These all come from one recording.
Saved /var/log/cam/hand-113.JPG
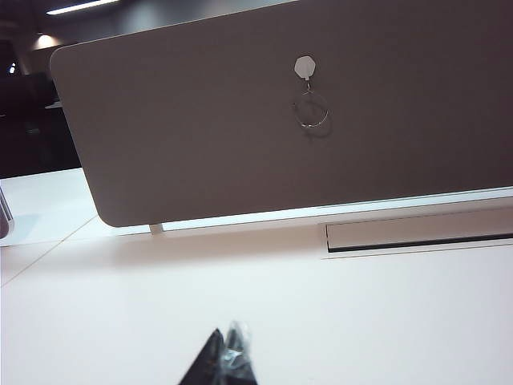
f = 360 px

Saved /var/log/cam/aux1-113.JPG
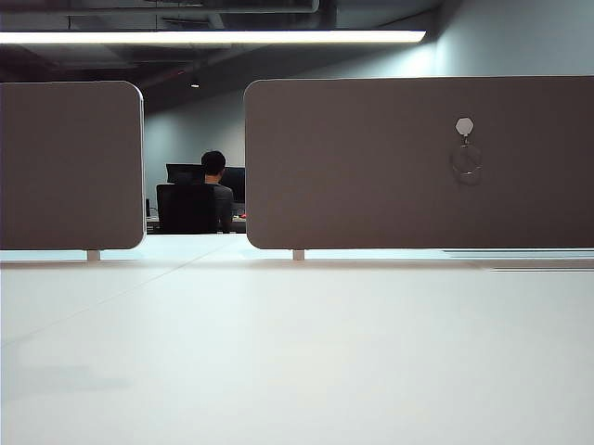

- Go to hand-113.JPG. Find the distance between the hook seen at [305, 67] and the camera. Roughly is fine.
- approx. 0.55 meters
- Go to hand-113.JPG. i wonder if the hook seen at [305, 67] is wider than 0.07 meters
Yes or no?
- no
